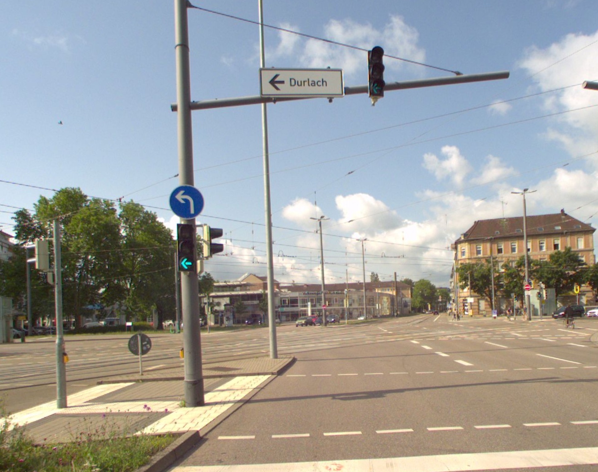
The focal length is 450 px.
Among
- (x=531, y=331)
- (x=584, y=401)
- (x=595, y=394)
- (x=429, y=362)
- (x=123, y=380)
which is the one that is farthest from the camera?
(x=531, y=331)

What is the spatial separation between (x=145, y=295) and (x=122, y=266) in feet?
18.1

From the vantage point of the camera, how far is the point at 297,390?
888cm

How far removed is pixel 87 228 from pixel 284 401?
55.9m

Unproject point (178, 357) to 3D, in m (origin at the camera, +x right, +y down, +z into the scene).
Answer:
(-4.99, 5.02, 18.33)

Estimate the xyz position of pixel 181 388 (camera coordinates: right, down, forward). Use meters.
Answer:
(-2.65, 3.42, 9.86)

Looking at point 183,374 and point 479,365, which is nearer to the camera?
point 183,374

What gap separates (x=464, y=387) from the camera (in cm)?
872

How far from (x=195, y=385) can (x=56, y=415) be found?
10.3 feet

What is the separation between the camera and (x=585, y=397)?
7386mm

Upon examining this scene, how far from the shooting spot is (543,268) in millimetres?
77426

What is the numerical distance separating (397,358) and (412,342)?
21.6 ft

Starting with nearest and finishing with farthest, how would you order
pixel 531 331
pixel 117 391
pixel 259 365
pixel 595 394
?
pixel 595 394 → pixel 117 391 → pixel 259 365 → pixel 531 331

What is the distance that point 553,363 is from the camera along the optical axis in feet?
41.1

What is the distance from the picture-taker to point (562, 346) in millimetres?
18147

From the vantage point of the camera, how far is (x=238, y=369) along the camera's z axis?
1215 centimetres

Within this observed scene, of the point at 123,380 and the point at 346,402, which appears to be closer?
the point at 346,402

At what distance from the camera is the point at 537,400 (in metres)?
7.23

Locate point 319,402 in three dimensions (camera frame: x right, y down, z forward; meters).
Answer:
(0.40, 3.04, 7.93)

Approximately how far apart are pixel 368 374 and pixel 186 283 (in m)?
66.6

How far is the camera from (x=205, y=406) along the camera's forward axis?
7.50 metres

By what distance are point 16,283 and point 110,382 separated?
54.4 meters

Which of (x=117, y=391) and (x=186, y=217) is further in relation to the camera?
(x=117, y=391)
